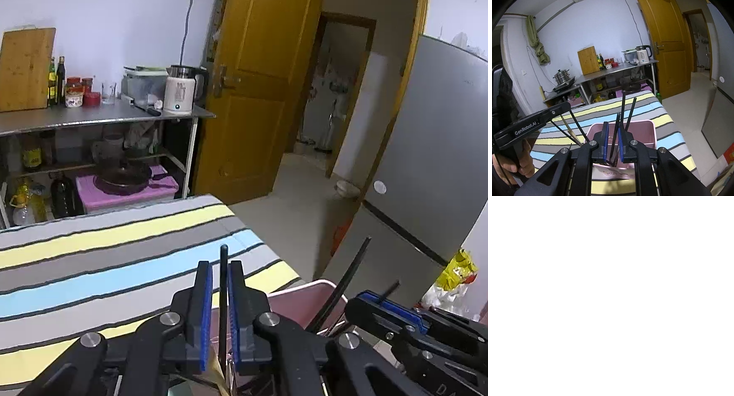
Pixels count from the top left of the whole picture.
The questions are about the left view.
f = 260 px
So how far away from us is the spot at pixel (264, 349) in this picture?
It's roughly 70 mm from the lens.
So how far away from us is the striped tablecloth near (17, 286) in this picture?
It's roughly 256 mm from the lens.
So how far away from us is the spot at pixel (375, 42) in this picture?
It's roughly 2153 mm from the lens.
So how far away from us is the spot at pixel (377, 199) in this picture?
It's roughly 992 mm from the lens.
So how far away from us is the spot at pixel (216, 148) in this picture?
It's roughly 1553 mm from the lens.
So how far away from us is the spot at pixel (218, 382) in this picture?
It's roughly 142 mm from the lens.
